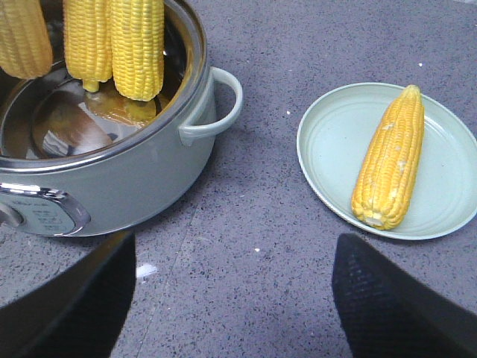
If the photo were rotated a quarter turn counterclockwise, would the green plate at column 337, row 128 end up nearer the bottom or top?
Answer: Top.
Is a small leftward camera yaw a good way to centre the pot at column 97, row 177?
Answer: Yes.
